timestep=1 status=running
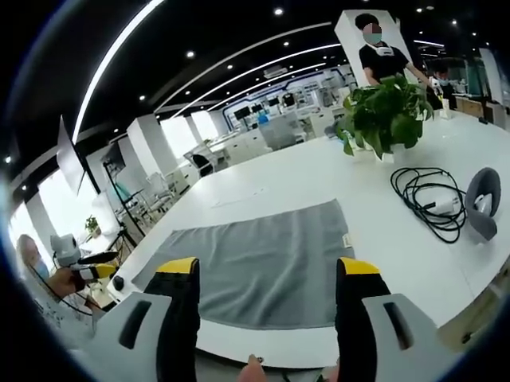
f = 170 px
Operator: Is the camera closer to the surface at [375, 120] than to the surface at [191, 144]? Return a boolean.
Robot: true
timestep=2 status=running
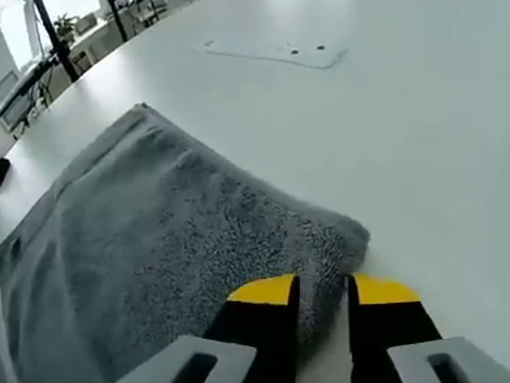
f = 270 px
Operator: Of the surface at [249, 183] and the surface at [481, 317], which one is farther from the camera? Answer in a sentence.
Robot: Between the surface at [249, 183] and the surface at [481, 317], the one that lies farther from the camera is the surface at [249, 183].
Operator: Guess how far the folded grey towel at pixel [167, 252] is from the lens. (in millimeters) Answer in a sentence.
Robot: The folded grey towel at pixel [167, 252] sits 196 millimeters from the camera.
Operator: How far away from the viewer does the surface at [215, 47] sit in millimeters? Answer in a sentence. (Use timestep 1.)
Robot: From the lens, the surface at [215, 47] is about 2632 millimeters away.
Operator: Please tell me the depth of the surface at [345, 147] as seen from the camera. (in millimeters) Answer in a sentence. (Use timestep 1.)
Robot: Looking through the camera, the surface at [345, 147] is about 590 millimeters away.
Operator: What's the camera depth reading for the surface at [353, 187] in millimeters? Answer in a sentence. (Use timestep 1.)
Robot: The distance from the camera to the surface at [353, 187] is 473 millimeters.
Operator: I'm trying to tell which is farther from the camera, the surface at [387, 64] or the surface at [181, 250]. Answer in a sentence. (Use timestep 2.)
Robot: Ranking the surface at [387, 64] and the surface at [181, 250] by depth, the farther comes out as the surface at [387, 64].
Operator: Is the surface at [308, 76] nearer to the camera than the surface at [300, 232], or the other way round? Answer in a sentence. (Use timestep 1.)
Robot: Of the surface at [300, 232] and the surface at [308, 76], the one in front from the camera's view is the surface at [300, 232].
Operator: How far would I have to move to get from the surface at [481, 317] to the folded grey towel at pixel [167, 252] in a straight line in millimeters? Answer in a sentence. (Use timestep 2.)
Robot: The estimated distance from the folded grey towel at pixel [167, 252] to the surface at [481, 317] is 208 millimeters.
